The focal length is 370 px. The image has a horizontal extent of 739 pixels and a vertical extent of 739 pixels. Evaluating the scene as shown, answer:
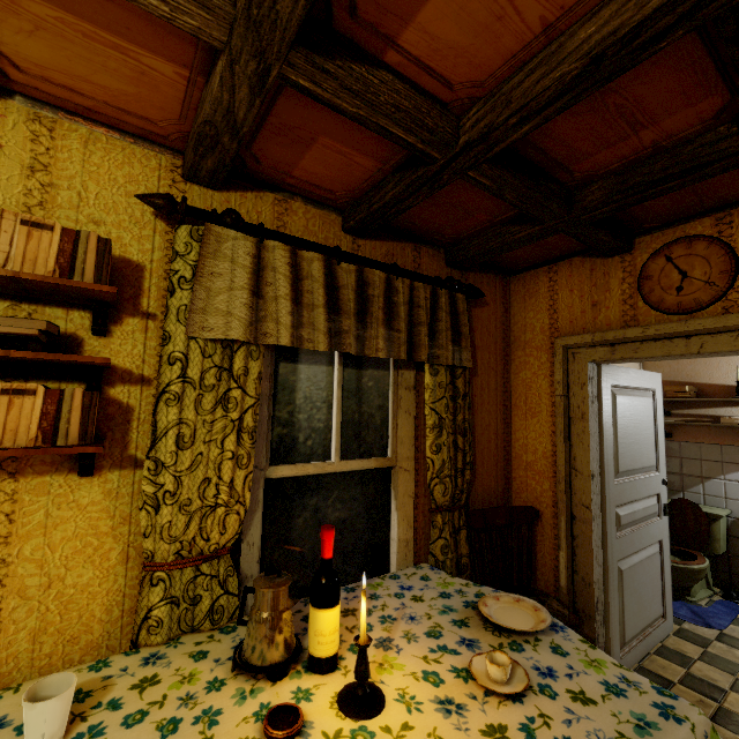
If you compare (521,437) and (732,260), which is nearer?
(732,260)

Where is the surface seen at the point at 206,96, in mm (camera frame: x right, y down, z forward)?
(-568, -949, 1284)

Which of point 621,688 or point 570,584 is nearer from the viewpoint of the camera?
point 621,688

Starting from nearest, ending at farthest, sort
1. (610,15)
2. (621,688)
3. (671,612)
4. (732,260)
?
1. (610,15)
2. (621,688)
3. (732,260)
4. (671,612)

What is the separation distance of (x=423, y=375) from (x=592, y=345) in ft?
3.85

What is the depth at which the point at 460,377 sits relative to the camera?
95.2 inches

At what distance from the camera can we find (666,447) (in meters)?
4.29

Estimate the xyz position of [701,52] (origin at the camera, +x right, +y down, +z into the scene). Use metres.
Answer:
(1.04, -1.00, 1.16)

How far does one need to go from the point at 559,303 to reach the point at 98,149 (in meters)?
2.82

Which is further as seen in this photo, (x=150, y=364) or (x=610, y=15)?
(x=150, y=364)

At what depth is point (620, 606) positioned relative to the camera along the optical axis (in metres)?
2.54

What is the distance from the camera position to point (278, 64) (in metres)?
1.10

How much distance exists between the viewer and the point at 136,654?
134 cm

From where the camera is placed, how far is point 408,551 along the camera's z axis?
2.28m

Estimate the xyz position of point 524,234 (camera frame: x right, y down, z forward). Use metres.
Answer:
(0.91, -0.78, 2.15)

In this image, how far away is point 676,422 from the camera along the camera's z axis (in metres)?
3.95

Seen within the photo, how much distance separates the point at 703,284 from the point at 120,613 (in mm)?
3244

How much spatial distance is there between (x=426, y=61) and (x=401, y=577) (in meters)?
2.26

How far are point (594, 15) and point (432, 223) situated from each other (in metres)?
1.28

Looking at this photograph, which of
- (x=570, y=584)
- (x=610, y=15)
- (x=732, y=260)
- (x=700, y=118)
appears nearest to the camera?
(x=610, y=15)

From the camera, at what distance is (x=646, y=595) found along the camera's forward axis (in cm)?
275

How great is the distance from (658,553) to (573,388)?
1621mm

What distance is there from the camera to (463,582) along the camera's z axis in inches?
76.6
